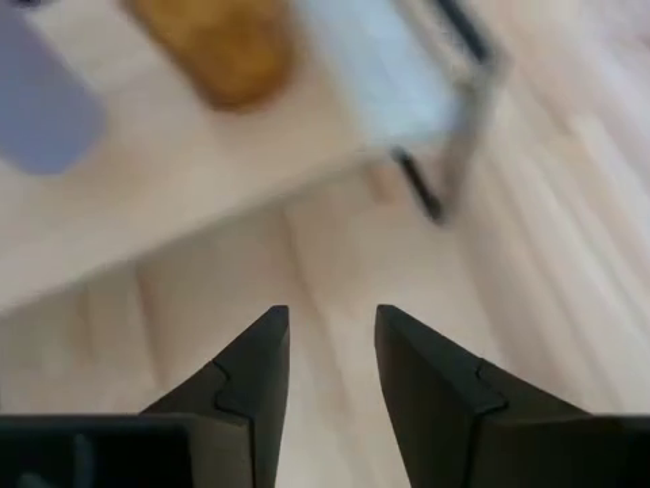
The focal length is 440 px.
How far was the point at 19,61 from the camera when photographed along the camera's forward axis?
180 mm

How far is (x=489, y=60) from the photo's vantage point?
180 millimetres

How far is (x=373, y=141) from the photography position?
20.7 centimetres

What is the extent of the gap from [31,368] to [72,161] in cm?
22.2

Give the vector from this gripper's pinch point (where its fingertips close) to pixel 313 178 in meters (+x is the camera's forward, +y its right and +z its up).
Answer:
(0.099, -0.009, 0.050)

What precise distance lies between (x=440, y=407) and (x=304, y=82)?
19.0cm

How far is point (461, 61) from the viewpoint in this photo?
19.2 centimetres

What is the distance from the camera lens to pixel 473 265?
13.02 inches

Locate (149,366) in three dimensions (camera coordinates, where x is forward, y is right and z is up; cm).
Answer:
(33.8, -13.9, -9.7)

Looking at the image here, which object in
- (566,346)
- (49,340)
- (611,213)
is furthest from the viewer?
(49,340)

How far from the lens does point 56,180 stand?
0.746ft

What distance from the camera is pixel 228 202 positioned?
20.9cm

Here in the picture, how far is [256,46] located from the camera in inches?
8.88

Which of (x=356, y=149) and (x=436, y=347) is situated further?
(x=356, y=149)

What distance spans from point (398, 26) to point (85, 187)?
18.3cm

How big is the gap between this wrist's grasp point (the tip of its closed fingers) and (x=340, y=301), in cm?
22.7

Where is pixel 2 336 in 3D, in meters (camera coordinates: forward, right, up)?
(0.363, -0.283, -0.081)

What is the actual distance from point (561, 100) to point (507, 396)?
367 mm

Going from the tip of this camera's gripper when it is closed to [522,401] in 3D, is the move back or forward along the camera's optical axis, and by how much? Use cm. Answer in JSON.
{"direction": "back", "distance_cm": 4.6}

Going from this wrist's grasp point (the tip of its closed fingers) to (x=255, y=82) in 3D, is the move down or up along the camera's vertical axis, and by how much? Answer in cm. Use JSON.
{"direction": "up", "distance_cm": 10.3}

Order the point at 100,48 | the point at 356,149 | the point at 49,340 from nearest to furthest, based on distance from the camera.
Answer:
the point at 356,149, the point at 100,48, the point at 49,340

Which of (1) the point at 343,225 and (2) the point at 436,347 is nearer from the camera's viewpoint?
(2) the point at 436,347

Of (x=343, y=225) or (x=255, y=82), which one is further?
(x=343, y=225)

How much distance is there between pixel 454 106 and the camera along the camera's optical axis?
0.678 feet

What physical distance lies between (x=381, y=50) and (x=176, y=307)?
247mm

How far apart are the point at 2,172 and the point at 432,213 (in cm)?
28.9

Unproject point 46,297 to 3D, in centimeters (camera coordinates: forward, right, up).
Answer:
(21.2, -14.1, -2.7)
